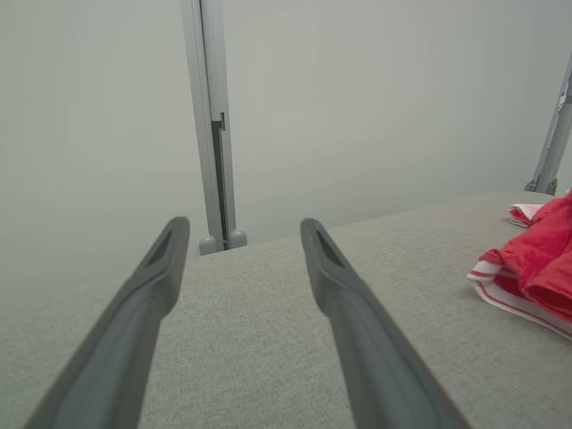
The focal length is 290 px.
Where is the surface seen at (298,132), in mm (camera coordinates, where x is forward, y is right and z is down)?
(627, 26, -177)

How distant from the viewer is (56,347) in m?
0.221

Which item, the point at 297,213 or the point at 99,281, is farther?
the point at 297,213

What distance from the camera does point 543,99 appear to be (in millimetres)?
886

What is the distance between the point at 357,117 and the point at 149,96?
0.440 m

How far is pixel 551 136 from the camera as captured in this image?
936mm

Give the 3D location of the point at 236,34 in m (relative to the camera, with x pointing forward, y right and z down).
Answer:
(0.502, -0.087, -0.323)

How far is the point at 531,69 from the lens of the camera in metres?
0.818

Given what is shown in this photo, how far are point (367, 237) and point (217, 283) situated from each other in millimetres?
205

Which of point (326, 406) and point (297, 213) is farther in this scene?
point (297, 213)

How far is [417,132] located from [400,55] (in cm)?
19.4

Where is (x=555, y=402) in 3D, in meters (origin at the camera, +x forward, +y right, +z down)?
(0.191, 0.168, 0.118)

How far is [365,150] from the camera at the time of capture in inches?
28.12

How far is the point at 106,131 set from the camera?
47.4 cm

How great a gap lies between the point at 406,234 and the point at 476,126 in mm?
616

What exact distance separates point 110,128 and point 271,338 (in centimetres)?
45.6

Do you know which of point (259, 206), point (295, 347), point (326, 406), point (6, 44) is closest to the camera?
point (326, 406)

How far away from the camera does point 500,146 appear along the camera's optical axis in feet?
2.939

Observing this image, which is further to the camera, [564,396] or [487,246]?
[487,246]

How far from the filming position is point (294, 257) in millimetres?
345

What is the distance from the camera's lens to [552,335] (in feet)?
0.781

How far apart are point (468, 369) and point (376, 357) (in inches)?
7.82

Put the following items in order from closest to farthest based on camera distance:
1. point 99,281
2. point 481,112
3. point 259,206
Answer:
point 99,281 < point 259,206 < point 481,112
